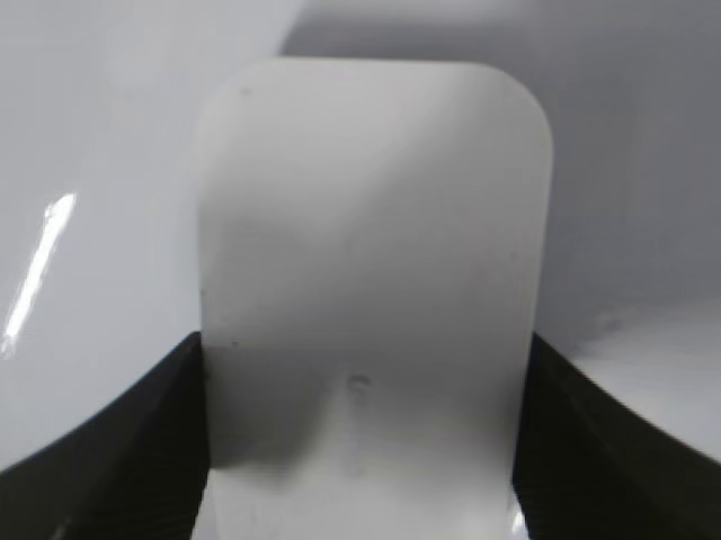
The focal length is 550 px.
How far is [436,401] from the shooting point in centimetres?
10.3

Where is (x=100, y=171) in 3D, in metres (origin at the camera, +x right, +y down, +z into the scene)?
(-0.073, -0.022, 0.156)

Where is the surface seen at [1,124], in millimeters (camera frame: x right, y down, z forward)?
(-103, -36, 159)

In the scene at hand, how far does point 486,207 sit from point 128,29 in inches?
4.12

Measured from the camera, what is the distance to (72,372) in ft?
0.600

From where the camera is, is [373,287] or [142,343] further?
[142,343]

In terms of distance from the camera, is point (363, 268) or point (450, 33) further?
point (450, 33)

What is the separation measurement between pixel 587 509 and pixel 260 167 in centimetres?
7.3

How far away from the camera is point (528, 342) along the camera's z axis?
0.099m

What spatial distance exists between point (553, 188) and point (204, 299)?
0.081m

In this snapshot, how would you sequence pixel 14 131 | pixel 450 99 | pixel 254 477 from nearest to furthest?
pixel 450 99
pixel 254 477
pixel 14 131

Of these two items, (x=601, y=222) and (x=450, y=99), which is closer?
(x=450, y=99)

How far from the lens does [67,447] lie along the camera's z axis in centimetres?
7.6

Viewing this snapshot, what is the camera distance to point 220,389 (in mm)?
108

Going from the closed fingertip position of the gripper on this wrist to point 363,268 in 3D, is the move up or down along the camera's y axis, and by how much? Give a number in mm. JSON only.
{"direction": "up", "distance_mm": 22}

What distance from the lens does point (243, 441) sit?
0.109m

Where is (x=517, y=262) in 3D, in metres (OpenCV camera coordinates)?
(0.027, 0.002, 0.095)

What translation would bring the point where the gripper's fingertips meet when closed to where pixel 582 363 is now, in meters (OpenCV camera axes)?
(0.057, 0.004, 0.019)

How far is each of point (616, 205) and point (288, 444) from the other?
89 mm

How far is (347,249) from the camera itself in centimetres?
9.7

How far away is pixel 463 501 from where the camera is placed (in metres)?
0.110

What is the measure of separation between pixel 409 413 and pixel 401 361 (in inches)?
0.42

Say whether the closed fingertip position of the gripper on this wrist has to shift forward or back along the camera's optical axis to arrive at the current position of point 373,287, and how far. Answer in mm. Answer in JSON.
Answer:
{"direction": "back", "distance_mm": 23}

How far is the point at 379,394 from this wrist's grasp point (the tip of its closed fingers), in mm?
19

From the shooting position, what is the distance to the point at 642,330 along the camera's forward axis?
13.4 cm

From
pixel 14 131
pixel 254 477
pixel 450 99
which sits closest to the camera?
pixel 450 99

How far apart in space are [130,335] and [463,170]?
0.412ft
